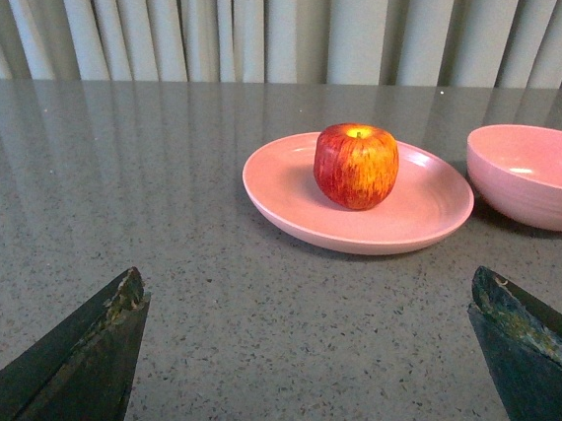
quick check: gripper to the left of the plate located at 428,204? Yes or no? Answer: Yes.
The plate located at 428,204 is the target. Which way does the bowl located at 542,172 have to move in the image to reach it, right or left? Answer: Left.
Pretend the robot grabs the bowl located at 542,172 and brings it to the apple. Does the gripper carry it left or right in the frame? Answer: Left.
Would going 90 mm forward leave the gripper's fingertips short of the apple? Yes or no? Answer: Yes.
